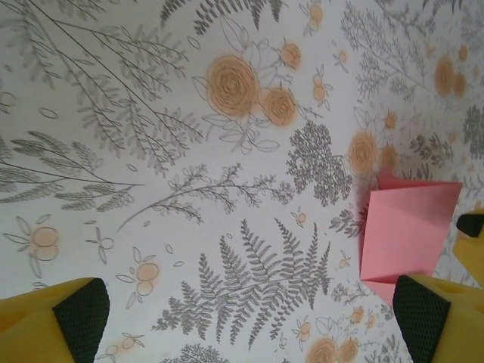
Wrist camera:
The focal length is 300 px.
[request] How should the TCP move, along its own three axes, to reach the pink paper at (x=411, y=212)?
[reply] right 0.156 m / down 0.075 m / forward 0.169 m
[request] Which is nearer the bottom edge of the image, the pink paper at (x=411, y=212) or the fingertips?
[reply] the fingertips
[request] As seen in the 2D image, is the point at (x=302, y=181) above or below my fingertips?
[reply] above
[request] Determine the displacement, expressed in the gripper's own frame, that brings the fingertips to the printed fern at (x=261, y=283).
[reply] right 0.011 m / down 0.096 m / forward 0.099 m
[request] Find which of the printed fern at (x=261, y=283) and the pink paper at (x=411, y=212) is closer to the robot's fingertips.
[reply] printed fern
